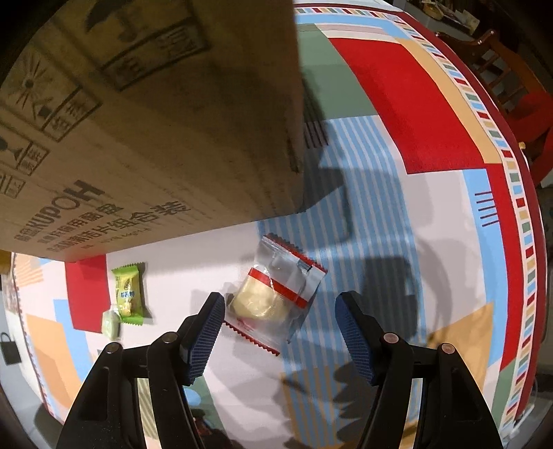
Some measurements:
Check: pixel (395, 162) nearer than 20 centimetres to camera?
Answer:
yes
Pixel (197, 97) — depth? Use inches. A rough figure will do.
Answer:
1 inch
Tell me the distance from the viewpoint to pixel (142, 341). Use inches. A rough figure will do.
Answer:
5 inches
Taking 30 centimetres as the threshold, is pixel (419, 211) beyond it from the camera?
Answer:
no
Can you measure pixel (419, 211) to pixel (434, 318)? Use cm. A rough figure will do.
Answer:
8 centimetres
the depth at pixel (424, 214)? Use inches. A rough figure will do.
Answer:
5 inches
